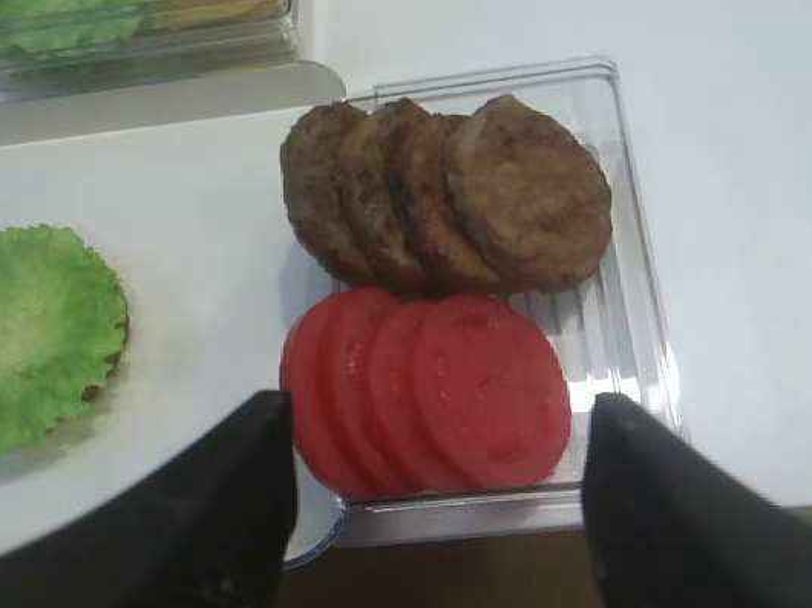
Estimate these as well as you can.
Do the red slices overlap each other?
Yes, they overlap in a row.
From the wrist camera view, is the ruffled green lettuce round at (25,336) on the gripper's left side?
Yes
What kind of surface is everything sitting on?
It's all on a plain white tabletop.
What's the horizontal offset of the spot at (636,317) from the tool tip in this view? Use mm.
Right by 91 mm
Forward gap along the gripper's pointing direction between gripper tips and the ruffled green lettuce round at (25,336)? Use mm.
~218 mm
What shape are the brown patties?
They're round, flat discs.
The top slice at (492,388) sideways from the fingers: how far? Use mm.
Right by 22 mm
